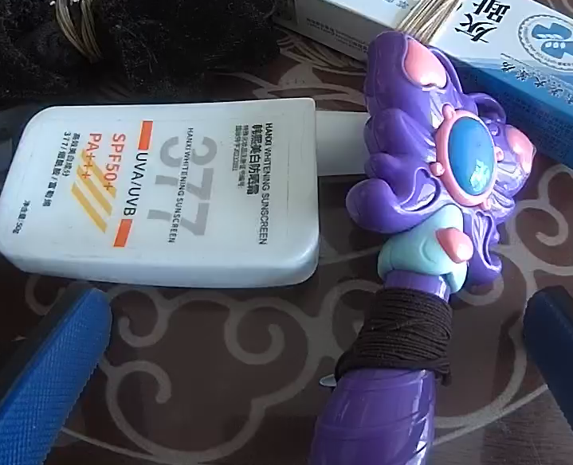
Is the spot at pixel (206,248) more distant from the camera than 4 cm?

yep

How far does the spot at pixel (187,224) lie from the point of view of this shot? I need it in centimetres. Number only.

11.2

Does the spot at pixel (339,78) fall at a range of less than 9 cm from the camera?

nope

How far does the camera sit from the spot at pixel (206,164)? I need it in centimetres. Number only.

12.0

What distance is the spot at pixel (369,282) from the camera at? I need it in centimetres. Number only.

12.1

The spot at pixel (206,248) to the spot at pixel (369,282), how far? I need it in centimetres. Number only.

4.1

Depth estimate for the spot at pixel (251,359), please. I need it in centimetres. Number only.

11.4

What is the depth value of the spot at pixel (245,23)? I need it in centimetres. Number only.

13.0

